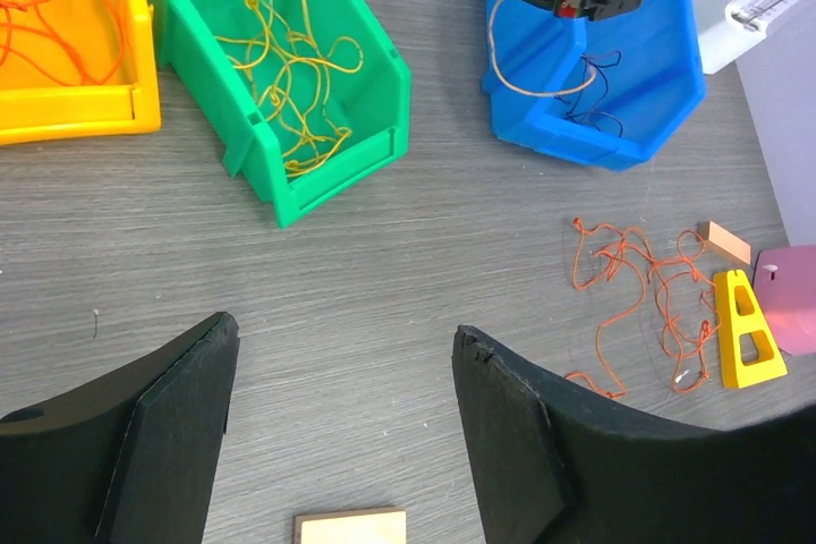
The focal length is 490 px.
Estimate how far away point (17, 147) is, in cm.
29.4
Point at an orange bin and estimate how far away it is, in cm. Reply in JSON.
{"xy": [87, 95], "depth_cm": 27.4}
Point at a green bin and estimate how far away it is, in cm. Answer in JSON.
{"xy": [368, 107], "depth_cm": 36.4}
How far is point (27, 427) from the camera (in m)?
0.064
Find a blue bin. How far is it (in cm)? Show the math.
Position in the image: (655, 90)
Opposite edges: (483, 85), (704, 85)
Span in the image = 704 - 483 = 221 px
Real span ~ 18.3 cm
Distance from the camera = focal length * real span / span in the image = 490 * 18.3 / 221 = 40.6 cm
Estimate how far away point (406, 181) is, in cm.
40.6
